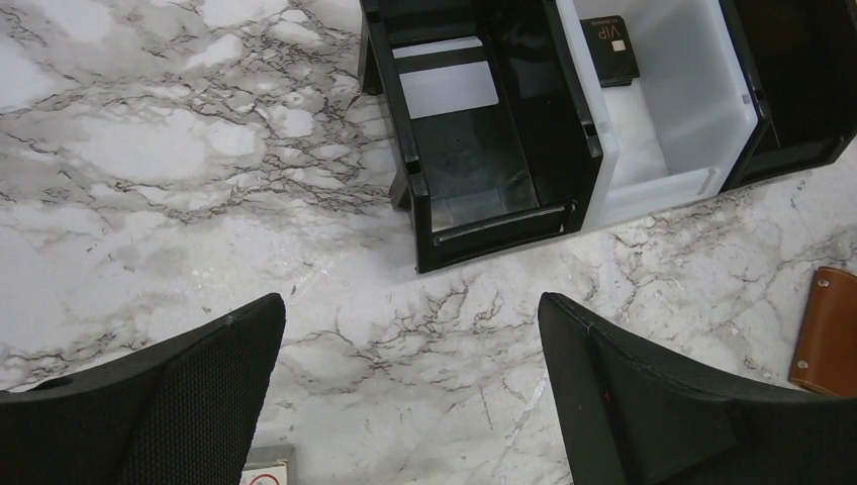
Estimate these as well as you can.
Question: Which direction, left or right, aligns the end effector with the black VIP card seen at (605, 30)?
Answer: right

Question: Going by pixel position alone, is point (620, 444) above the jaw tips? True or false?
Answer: false

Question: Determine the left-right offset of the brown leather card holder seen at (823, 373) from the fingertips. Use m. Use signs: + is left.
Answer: -0.32

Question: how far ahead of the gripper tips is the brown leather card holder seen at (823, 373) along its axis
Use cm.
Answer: 6

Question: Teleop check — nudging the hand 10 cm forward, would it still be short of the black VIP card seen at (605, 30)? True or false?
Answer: true

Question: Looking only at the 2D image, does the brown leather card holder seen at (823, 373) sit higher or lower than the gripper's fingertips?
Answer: lower

